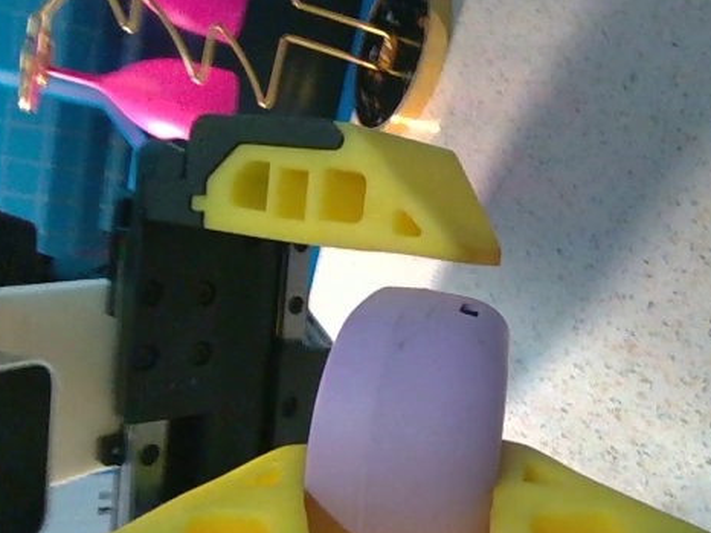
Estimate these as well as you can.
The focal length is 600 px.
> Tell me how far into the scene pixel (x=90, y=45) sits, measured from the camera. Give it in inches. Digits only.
24.8
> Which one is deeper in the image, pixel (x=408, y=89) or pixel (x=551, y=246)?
pixel (x=408, y=89)
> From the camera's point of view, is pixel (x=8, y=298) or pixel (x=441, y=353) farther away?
pixel (x=8, y=298)
